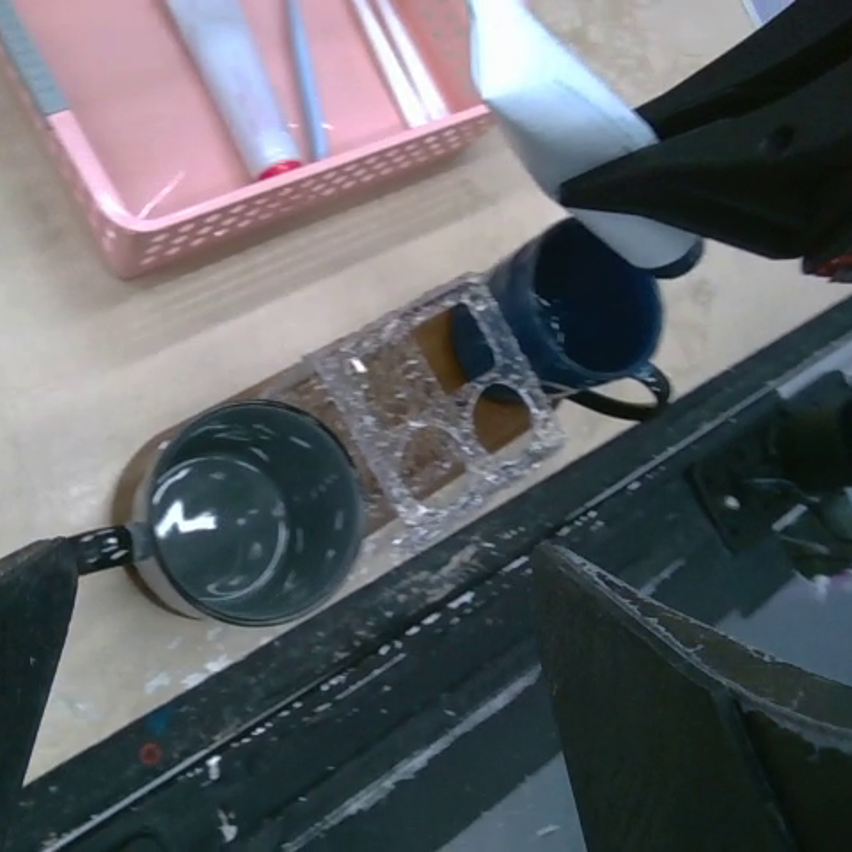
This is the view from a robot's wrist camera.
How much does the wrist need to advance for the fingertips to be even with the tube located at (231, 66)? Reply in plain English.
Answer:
37 cm forward.
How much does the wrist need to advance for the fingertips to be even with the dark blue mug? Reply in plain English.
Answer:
28 cm forward.
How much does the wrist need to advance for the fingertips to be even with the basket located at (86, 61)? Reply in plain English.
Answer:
36 cm forward.
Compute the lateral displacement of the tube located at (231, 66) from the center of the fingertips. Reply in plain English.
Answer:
It's 5 cm left.
